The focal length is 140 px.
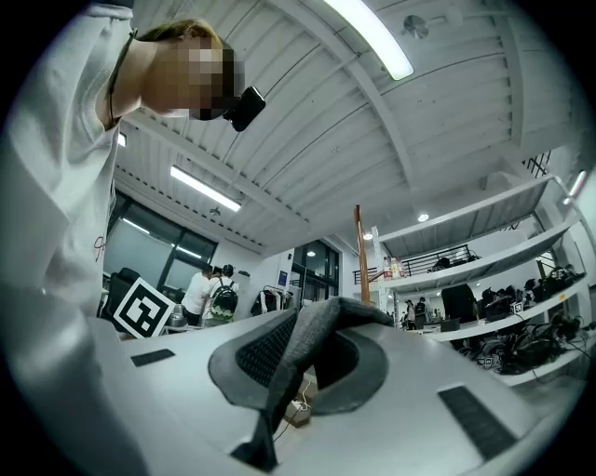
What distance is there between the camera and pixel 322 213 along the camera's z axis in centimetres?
258.5

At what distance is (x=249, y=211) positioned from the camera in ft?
9.043

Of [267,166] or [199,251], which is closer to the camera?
[267,166]

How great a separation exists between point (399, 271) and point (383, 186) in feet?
4.680

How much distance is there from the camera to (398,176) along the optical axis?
164.0 cm

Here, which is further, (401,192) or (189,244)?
(189,244)

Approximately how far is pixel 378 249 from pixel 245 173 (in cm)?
206.0

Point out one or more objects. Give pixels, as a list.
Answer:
- thin brown pole (360, 253)

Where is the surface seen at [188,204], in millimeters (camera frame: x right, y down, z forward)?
(-2599, -790, 2730)

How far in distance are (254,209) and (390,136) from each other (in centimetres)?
246.5

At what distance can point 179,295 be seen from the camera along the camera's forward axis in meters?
2.435

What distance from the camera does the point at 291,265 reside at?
488.5cm

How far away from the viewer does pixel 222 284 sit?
198.3 centimetres

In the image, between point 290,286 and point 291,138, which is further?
point 290,286

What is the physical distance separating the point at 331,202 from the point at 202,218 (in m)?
3.083

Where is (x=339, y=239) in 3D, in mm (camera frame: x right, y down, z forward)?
(1952, 78, 6813)

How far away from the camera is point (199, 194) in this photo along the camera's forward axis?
244.3 centimetres

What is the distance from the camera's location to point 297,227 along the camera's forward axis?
277.8 centimetres
